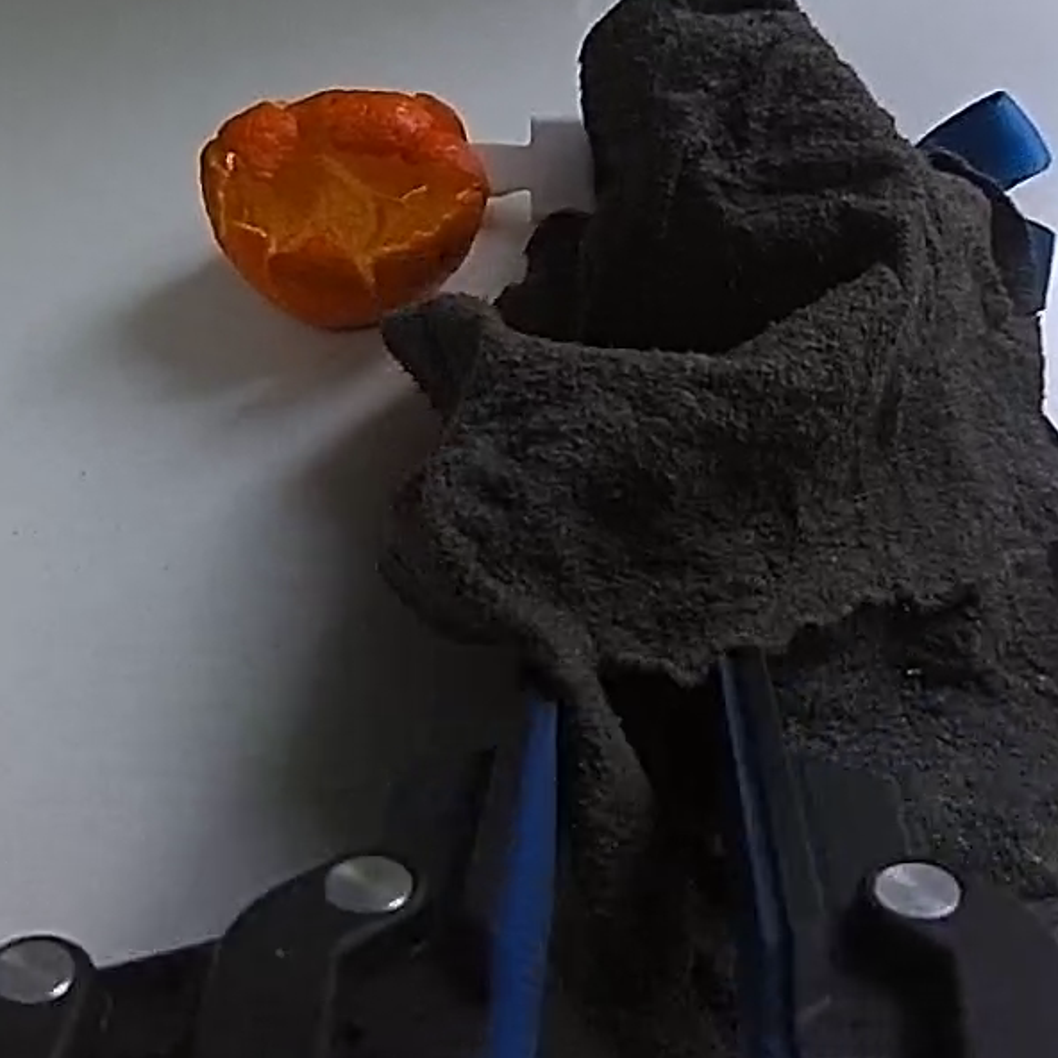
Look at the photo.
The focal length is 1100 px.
1. The dark cloth at (x=749, y=347) would fall on which page of a book spread, right or left, if the image is printed as-is?
Right
2. Is the pixel column number of the orange peel at (x=344, y=201) higher than that of the image's centre column?
No
3. If the robot kept only the left half of the image, would the part of the dark cloth at (x=749, y=347) still be visible?
No
